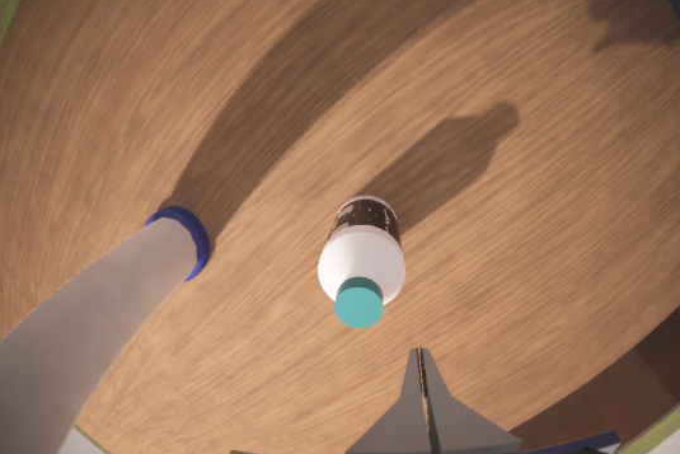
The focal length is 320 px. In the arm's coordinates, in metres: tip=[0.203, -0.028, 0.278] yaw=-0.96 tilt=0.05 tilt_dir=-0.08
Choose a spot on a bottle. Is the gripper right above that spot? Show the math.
Bottle: at (362, 261)
Spot straight below the gripper: (393, 202)
Offset right in the image ≈ -0.025 m
Offset up in the image ≈ -0.004 m
Image right, in the arm's axes = (cos(yaw), sin(yaw)) = (cos(-0.96), sin(-0.96)) = (0.574, -0.819)
Image up, in the arm's axes = (-sin(yaw), cos(yaw)) = (0.819, 0.574)
Move = offset right × image right + offset up × image up = -0.025 × (0.574, -0.819) + (-0.004) × (0.819, 0.574) = (-0.018, 0.018) m
Goal = tip + move = (0.203, -0.028) + (-0.018, 0.018) = (0.185, -0.010) m
Distance to move = √((-0.018)² + 0.018²) = 0.025 m
Lined up (within 0.02 m)? 0.025 ≥ 0.02, so no
